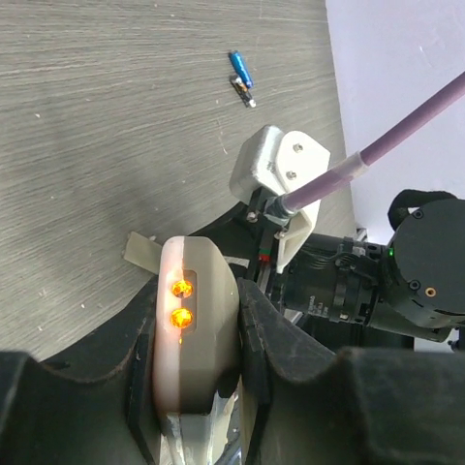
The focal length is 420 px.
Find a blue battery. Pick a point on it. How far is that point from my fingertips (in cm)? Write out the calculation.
Where the fingertips would meet: at (198, 285), depth ≈ 14.9 cm
Blue battery: at (236, 60), depth ≈ 44.9 cm
Forward = object depth - fingertip depth = 44.9 - 14.9 = 30.0 cm
Right of the fingertips ≈ 3.5 cm
Down from the fingertips ≈ -20.4 cm
Straight-line distance = √(forward² + right² + down²) = √(30.0² + 3.5² + (-20.4)²) = 36.4 cm
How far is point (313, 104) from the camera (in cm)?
63.2
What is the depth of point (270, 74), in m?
0.524
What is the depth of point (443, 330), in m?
0.245
